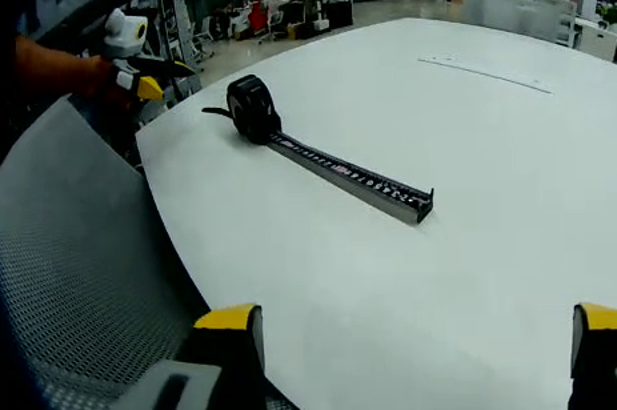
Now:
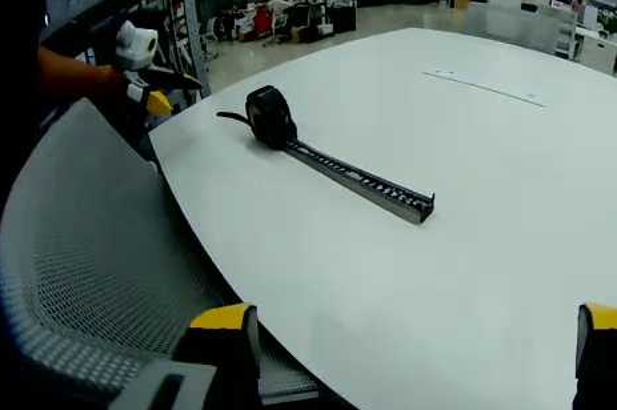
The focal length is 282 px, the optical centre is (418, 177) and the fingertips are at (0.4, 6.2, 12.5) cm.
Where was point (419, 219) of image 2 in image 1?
[417, 217]
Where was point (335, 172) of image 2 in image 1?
[321, 167]
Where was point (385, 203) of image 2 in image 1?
[377, 200]
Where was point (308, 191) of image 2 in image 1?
[294, 188]
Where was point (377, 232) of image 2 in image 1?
[368, 234]
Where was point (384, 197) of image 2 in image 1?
[375, 194]
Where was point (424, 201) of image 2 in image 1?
[421, 198]
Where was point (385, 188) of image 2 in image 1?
[376, 183]
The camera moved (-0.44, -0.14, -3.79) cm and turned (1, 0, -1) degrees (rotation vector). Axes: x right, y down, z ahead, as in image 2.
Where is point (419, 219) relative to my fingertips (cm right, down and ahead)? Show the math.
In image 1: (417, 217)
Lens distortion: small
Corrected for the turn = (417, 217) rotated by (-1, 0, 1) degrees = (416, 222)
Disparity in x = 416 - 419 = -3 px, too small to triangulate
Depth by eye ~ 27.9 cm
Right of the camera = (x - centre x) * depth / focal length = (419 - 418) * 27.9 / 282 = 0.1 cm
Down from the camera = (y - centre y) * depth / focal length = (219 - 177) * 27.9 / 282 = 4.2 cm
Offset = (right, down, depth) - fingertips = (0.1, 4.2, 27.9) - (0.4, 6.2, 12.5) = (-0.3, -2.0, 15.4) cm
Between the fingers? no
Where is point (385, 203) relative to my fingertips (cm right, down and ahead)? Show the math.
In image 1: (377, 200)
Lens distortion: small
Corrected for the turn = (377, 200) rotated by (-1, 0, 1) degrees = (376, 204)
Disparity in x = 376 - 385 = -9 px, too small to triangulate
Depth by eye ~ 29.6 cm
Right of the camera = (x - centre x) * depth / focal length = (385 - 418) * 29.6 / 282 = -3.5 cm
Down from the camera = (y - centre y) * depth / focal length = (203 - 177) * 29.6 / 282 = 2.7 cm
Offset = (right, down, depth) - fingertips = (-3.5, 2.7, 29.6) - (0.4, 6.2, 12.5) = (-3.9, -3.5, 17.1) cm
Between the fingers? no
